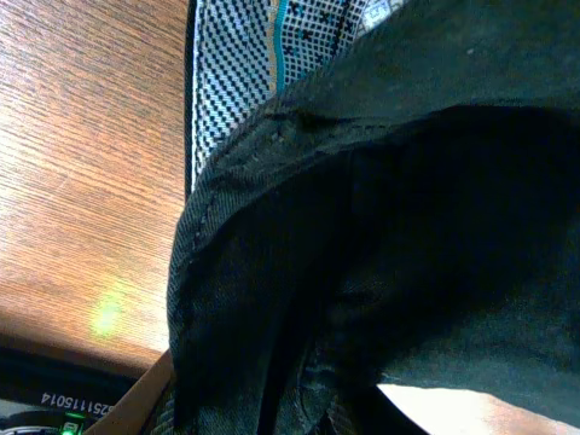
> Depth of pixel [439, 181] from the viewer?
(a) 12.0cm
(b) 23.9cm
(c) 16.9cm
a
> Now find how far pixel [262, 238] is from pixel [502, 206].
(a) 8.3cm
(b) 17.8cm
a
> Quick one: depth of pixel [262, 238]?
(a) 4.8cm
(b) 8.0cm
b
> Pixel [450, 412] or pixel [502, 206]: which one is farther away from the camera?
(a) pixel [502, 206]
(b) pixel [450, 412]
b
